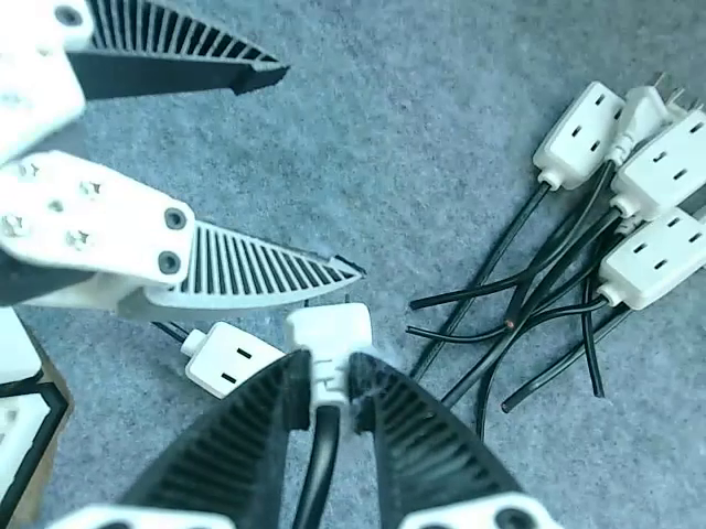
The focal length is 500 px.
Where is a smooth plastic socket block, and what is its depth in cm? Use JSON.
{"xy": [227, 358], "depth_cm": 21.4}
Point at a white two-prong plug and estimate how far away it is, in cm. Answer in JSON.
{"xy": [324, 330], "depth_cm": 12.8}
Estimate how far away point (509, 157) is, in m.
0.27
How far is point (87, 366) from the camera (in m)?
0.22
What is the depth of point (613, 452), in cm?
24.5
